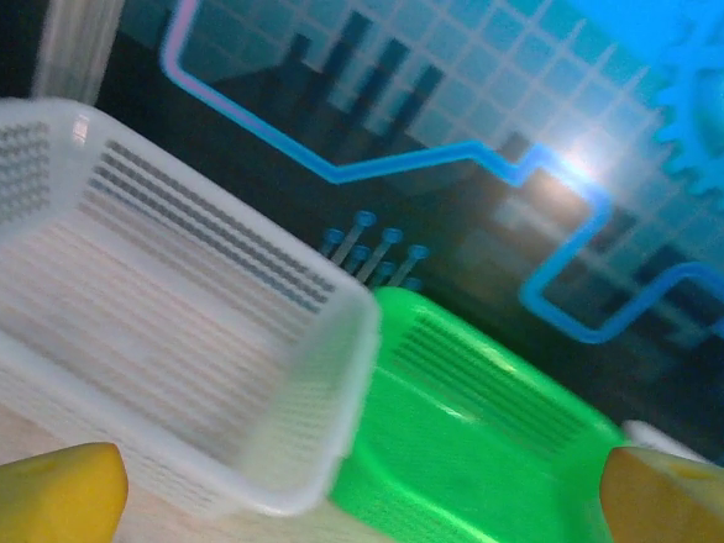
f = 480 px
the white basket seen at 138,314 lateral side:
left
the white basket seen at 138,314 distance along gripper axis (millimetres):
297
